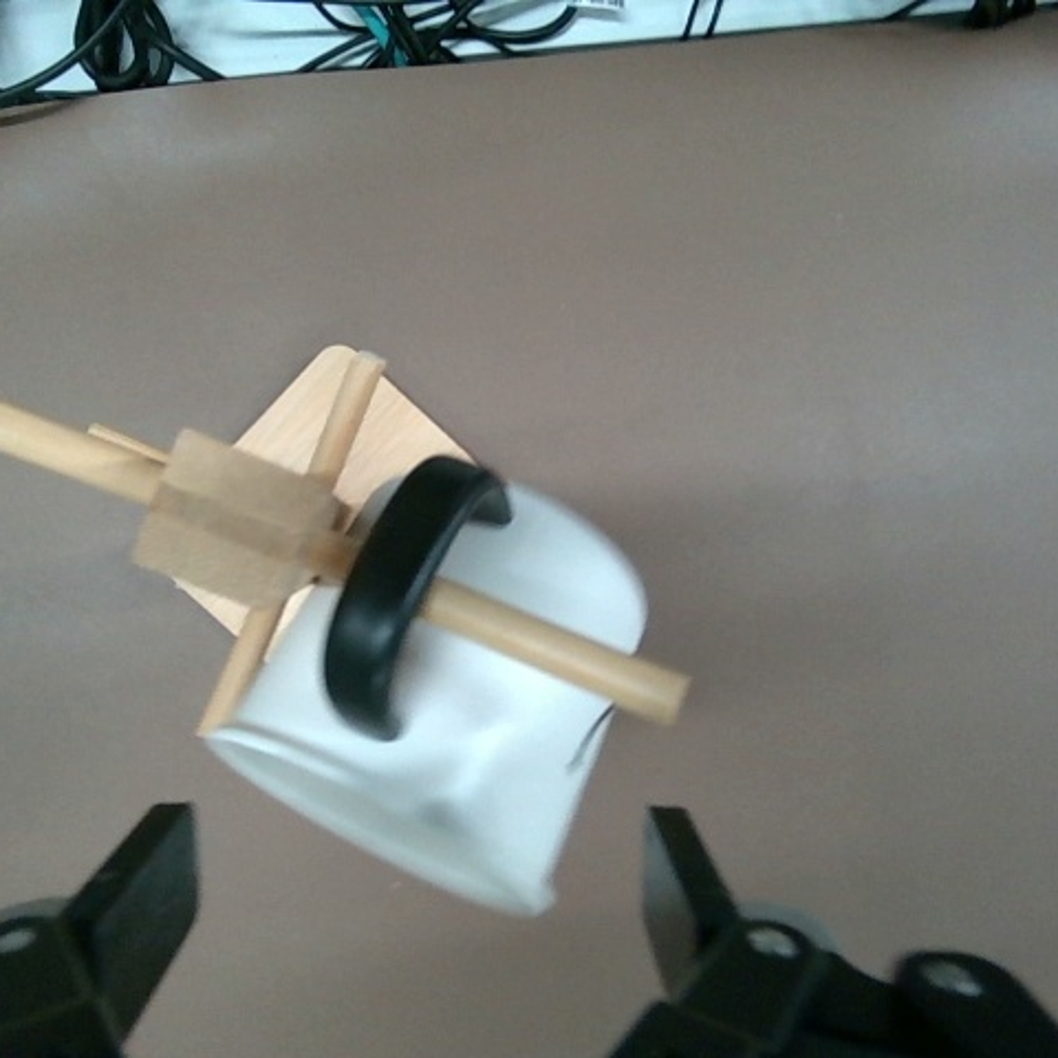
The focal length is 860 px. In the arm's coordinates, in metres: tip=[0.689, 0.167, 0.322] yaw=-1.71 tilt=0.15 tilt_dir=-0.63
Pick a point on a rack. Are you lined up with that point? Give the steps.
Rack: pixel (236, 532)
Going straight down, the gripper lands at: (420, 822)
Gap right in the image ≈ -0.031 m
Gap up in the image ≈ 0.063 m
Image right, in the arm's axes = (cos(yaw), sin(yaw)) = (cos(-1.71), sin(-1.71)) = (-0.139, -0.990)
Image up, in the arm's axes = (-sin(yaw), cos(yaw)) = (0.990, -0.139)
Move = gap right * image right + gap up * image up = -0.031 * (-0.139, -0.990) + 0.063 * (0.990, -0.139) = (0.067, 0.022) m
Goal = tip + move = (0.689, 0.167) + (0.067, 0.022) = (0.756, 0.189) m
Length of the move = sqrt(0.067^2 + 0.022^2) = 0.071 m
Lined up (within 0.02 m)? 0.071 >= 0.02, so no
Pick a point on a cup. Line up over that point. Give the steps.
Cup: pixel (468, 748)
Going straight down, the gripper lands at: (420, 822)
Gap right in the image ≈ 0.011 m
Gap up in the image ≈ 0.016 m
Image right, in the arm's axes = (cos(yaw), sin(yaw)) = (cos(-1.71), sin(-1.71)) = (-0.139, -0.990)
Image up, in the arm's axes = (-sin(yaw), cos(yaw)) = (0.990, -0.139)
Move = gap right * image right + gap up * image up = 0.011 * (-0.139, -0.990) + 0.016 * (0.990, -0.139) = (0.014, -0.013) m
Goal = tip + move = (0.689, 0.167) + (0.014, -0.013) = (0.703, 0.154) m
Length of the move = sqrt(0.014^2 + (-0.013)^2) = 0.019 m
Already lined up (within 0.02 m)? 0.019 < 0.02, so yes
